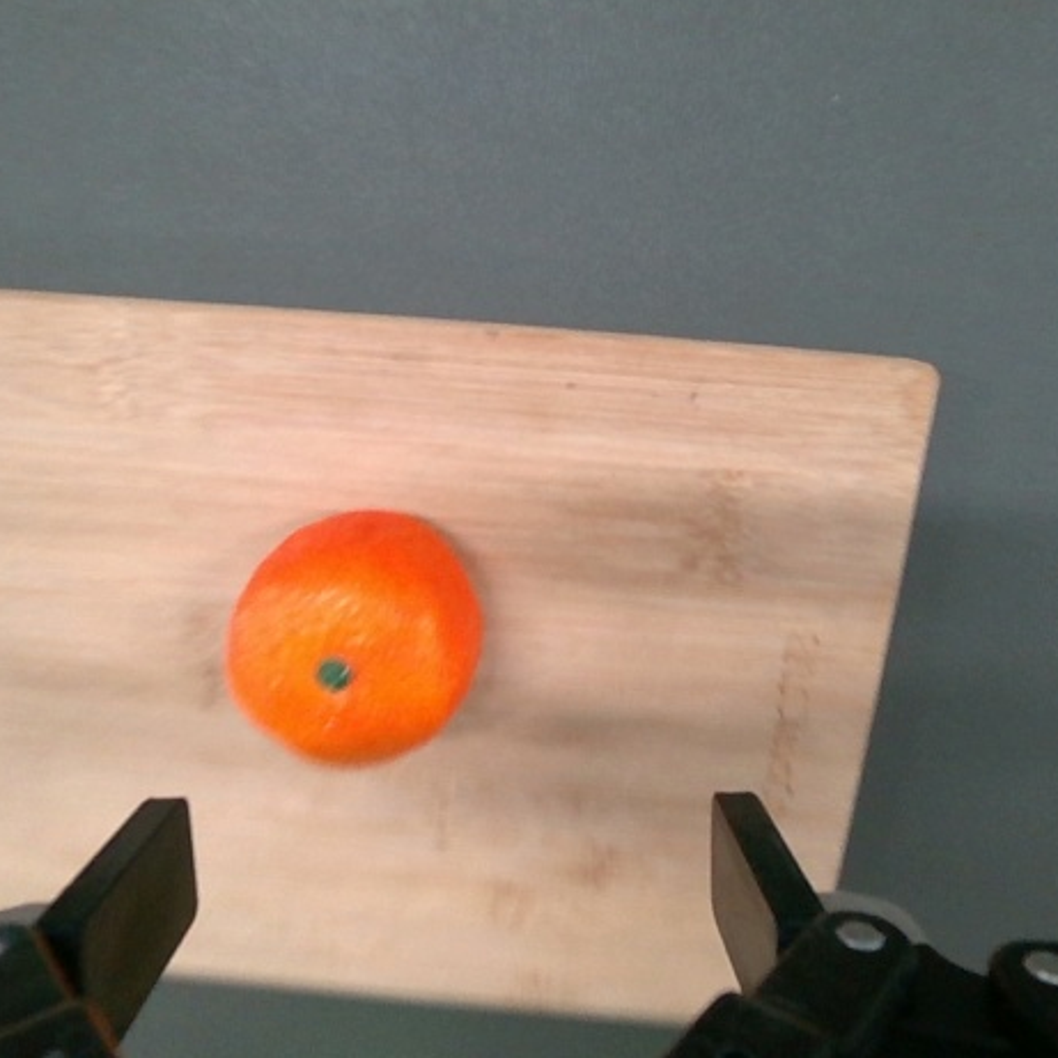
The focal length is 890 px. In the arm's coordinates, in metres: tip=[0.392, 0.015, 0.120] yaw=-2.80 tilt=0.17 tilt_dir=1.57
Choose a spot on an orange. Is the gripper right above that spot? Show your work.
Orange: at (354, 636)
Spot straight below the gripper: (499, 624)
Offset right in the picture ≈ -0.032 m
Offset up in the picture ≈ 0.018 m
Picture right, in the arm's axes = (cos(yaw), sin(yaw)) = (cos(-2.80), sin(-2.80)) = (-0.942, -0.335)
Picture up, in the arm's axes = (-sin(yaw), cos(yaw)) = (0.335, -0.942)
Move = offset right × picture right + offset up × picture up = -0.032 × (-0.942, -0.335) + 0.018 × (0.335, -0.942) = (0.036, -0.006) m
Goal = tip + move = (0.392, 0.015) + (0.036, -0.006) = (0.428, 0.009) m
Distance to move = √(0.036² + (-0.006)²) = 0.036 m
Lined up (within 0.02 m)? 0.036 ≥ 0.02, so no
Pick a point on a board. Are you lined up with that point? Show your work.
Board: at (689, 554)
Spot straight below the gripper: (499, 624)
Offset right in the picture ≈ 0.058 m
Offset up in the picture ≈ 0.022 m
Picture right, in the arm's axes = (cos(yaw), sin(yaw)) = (cos(-2.80), sin(-2.80)) = (-0.942, -0.335)
Picture up, in the arm's axes = (-sin(yaw), cos(yaw)) = (0.335, -0.942)
Move = offset right × picture right + offset up × picture up = 0.058 × (-0.942, -0.335) + 0.022 × (0.335, -0.942) = (-0.047, -0.040) m
Goal = tip + move = (0.392, 0.015) + (-0.047, -0.040) = (0.345, -0.025) m
Distance to move = √((-0.047)² + (-0.040)²) = 0.062 m
Lined up (within 0.02 m)? 0.062 ≥ 0.02, so no
